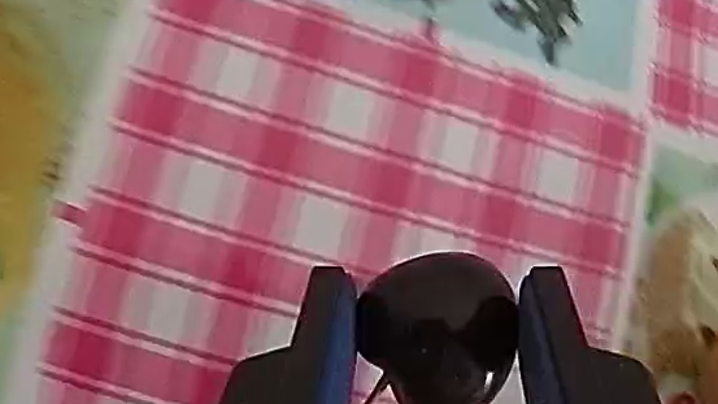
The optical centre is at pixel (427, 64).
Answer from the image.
Query: position of the dark cherry wrt camera, x right, y down, z forward, units mm?
Result: (1, 36, 119)
